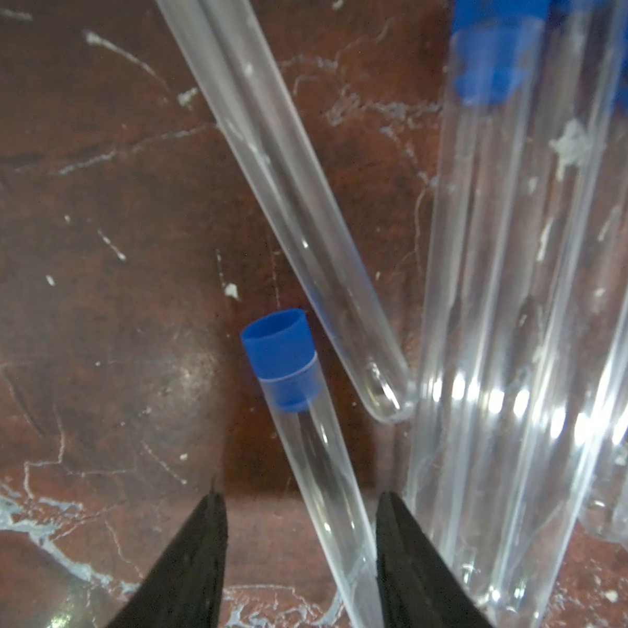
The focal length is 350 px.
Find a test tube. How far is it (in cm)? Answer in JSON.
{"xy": [215, 27], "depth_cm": 6.9}
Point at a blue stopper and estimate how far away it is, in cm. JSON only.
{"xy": [278, 341], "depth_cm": 7.7}
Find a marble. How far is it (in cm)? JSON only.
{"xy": [34, 230], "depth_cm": 8.2}
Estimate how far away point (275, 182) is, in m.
0.078
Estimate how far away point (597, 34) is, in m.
0.068
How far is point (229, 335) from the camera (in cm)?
9.0
